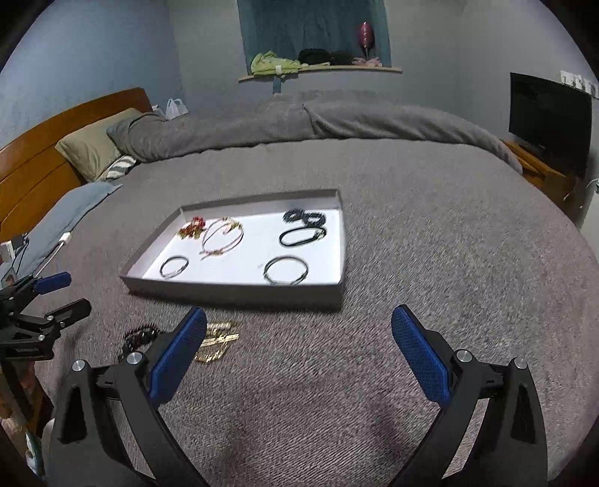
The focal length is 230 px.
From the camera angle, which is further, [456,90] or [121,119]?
[456,90]

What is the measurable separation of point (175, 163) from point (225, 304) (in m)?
0.814

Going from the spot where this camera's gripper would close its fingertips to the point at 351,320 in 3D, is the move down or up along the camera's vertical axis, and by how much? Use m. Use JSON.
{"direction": "down", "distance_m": 0.030}

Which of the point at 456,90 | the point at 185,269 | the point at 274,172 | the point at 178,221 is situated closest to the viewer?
the point at 185,269

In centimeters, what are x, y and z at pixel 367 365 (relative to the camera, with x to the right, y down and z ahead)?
(5.7, 9.6, 16.2)

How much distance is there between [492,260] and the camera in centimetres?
21.1

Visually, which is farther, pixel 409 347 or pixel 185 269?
pixel 185 269

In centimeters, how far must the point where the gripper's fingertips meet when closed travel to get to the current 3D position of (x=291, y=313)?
8.9

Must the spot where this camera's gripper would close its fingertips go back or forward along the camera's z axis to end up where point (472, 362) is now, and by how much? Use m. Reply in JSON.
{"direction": "back", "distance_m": 0.074}

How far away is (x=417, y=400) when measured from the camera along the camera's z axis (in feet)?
0.437

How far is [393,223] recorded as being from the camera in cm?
30.5

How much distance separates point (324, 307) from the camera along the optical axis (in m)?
0.209

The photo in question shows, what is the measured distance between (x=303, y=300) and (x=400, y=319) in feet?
0.378

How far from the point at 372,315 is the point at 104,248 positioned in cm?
53.9

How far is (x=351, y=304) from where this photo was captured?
21.1 cm

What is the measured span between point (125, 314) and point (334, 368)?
0.862ft

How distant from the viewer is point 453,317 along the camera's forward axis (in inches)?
6.91

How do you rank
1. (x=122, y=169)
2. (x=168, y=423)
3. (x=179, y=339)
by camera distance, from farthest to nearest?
(x=122, y=169)
(x=168, y=423)
(x=179, y=339)

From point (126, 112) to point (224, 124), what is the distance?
99.2 cm

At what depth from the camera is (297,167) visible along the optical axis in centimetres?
53.0

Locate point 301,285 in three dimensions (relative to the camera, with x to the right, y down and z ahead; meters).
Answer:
(0.004, 0.034, 0.195)

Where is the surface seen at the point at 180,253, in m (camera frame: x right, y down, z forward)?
(-0.181, 0.013, 0.326)

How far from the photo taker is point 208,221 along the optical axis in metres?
0.388

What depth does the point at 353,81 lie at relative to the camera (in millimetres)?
1771

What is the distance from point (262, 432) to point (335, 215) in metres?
0.288

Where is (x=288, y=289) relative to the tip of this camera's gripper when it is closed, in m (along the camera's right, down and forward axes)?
(-0.008, 0.002, 0.070)

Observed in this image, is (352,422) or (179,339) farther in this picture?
(352,422)
